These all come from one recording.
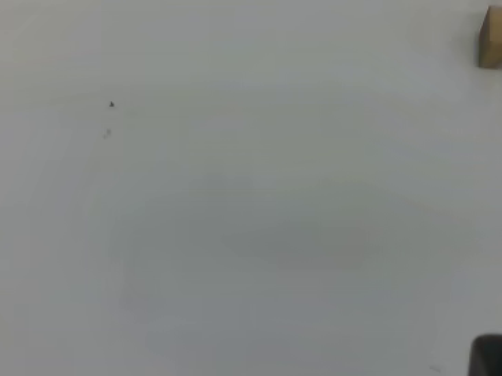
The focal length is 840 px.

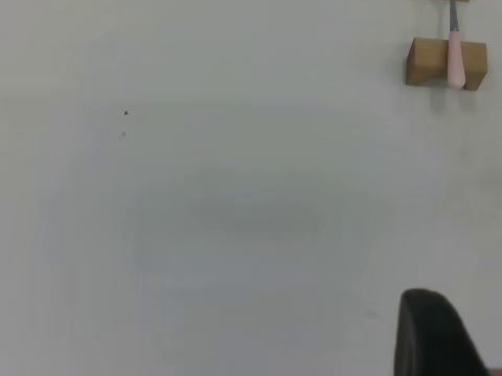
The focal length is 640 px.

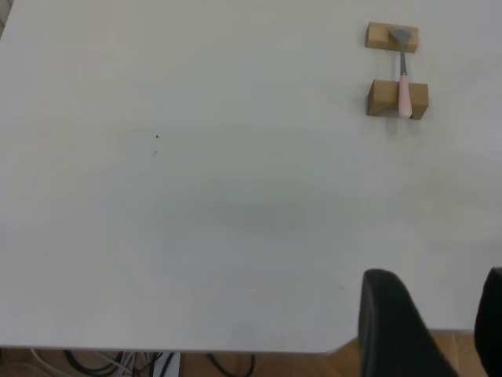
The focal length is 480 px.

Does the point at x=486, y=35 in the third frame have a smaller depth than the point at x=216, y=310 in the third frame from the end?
no

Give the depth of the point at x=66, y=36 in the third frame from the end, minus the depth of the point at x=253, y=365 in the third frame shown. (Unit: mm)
-625 mm

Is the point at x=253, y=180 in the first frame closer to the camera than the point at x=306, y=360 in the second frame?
no

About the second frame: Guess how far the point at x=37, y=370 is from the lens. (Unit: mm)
~451 mm

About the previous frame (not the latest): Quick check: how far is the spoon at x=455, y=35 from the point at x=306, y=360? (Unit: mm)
~299 mm

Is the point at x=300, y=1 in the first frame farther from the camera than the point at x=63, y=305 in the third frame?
yes

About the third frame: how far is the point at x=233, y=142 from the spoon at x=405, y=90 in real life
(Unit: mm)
~197 mm

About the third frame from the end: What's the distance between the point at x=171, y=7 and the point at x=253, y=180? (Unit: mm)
~149 mm

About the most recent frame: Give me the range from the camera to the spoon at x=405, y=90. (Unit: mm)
~530 mm

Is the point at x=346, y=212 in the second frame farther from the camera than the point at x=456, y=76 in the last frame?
no

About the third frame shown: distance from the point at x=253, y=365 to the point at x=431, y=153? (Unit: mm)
~839 mm

